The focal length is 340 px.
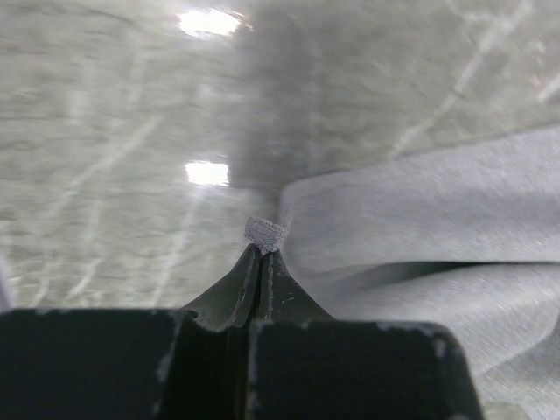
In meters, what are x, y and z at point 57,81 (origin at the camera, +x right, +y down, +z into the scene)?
(-0.112, -0.066, 0.171)

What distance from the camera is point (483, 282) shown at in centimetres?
23.3

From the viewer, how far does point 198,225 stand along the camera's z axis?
208mm

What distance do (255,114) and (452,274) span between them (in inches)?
6.85

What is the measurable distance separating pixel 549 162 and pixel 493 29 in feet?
0.281

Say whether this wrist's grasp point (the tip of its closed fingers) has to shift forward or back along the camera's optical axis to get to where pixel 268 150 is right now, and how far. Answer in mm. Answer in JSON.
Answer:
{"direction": "forward", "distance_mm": 41}

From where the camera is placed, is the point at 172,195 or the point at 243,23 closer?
the point at 243,23

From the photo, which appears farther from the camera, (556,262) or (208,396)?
(556,262)

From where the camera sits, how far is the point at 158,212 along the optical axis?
0.203m

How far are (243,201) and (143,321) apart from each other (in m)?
0.170

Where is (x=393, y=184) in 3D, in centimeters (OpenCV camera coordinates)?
(6.8, -1.7, 20.2)

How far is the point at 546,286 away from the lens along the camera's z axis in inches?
9.01

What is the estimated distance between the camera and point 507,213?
209 millimetres

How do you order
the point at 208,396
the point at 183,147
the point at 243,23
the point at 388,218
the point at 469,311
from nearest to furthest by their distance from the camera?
the point at 208,396
the point at 243,23
the point at 183,147
the point at 388,218
the point at 469,311

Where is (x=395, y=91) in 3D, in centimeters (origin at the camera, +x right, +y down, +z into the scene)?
(6.1, -6.3, 17.9)

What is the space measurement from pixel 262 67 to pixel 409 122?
0.084 metres

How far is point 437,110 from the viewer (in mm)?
184

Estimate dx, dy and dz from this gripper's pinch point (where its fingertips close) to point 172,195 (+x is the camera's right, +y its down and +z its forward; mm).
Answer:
(-56, -27, 50)

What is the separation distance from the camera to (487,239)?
0.215 metres

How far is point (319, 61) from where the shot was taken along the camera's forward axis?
0.563 feet

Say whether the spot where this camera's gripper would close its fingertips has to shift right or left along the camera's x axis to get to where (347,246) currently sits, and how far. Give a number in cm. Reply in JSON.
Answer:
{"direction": "right", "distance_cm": 4.9}

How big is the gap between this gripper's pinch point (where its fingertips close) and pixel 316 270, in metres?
0.083

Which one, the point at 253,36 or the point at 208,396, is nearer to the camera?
the point at 208,396

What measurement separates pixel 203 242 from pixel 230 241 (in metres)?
0.017

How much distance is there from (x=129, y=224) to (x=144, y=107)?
72 mm

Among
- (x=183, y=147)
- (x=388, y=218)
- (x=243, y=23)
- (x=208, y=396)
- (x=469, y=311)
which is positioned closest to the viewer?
(x=208, y=396)

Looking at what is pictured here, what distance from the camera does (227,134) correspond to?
18.5 cm
